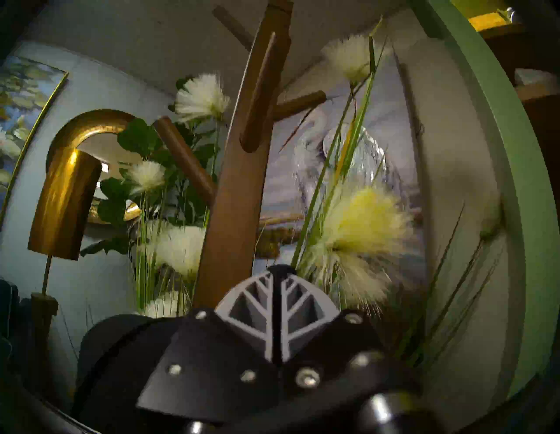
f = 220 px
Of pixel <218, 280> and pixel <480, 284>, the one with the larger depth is pixel <480, 284>.
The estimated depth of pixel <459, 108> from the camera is 50.7 cm.
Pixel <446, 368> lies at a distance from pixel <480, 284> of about 20.1 cm.
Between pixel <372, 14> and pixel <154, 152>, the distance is 128.9 cm.
